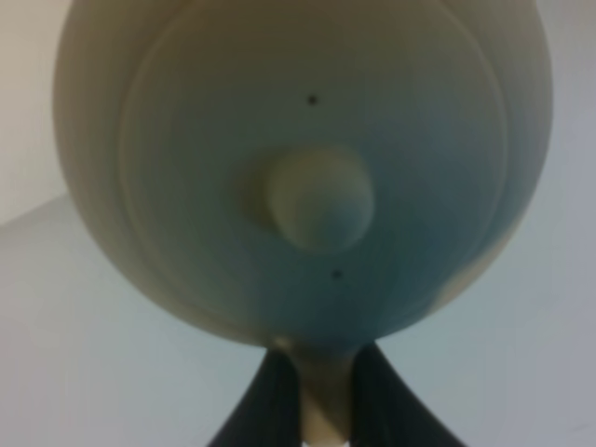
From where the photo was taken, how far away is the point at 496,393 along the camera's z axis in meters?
0.354

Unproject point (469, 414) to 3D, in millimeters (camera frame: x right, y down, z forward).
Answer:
(108, 121, 363)

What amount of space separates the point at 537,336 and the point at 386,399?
0.275 m

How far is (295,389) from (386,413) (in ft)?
0.060

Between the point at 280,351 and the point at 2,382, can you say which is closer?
the point at 280,351

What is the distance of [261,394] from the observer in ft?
0.309

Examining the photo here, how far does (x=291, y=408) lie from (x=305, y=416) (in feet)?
0.055

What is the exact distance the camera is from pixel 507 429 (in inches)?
14.31

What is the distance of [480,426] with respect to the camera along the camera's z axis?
0.365 m

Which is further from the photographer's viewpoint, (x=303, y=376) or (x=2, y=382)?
(x=2, y=382)

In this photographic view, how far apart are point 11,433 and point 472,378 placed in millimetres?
298

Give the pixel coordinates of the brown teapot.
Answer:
(307, 169)

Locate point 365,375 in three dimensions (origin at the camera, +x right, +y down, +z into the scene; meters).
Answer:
(0.011, 0.026, 0.099)

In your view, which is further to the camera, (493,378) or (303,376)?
(493,378)

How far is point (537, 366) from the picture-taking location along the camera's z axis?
1.123 ft

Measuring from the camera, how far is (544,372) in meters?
0.344

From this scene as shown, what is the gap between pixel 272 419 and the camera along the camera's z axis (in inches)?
3.41

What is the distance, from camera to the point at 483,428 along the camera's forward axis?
36.6cm
